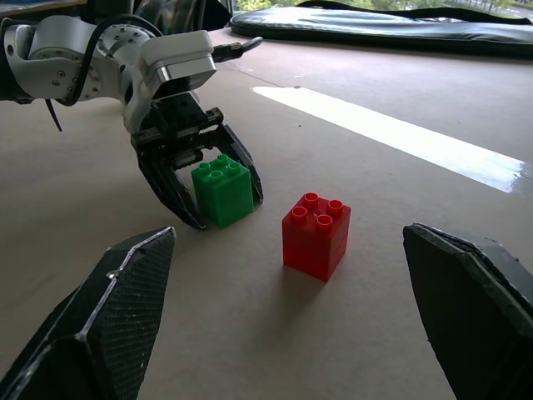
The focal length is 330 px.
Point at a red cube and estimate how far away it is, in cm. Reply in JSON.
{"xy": [317, 222], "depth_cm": 18.0}
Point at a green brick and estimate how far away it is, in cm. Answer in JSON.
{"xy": [222, 183], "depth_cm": 22.2}
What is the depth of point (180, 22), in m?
0.85
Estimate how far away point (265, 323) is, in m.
0.17
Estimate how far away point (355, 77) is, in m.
0.47
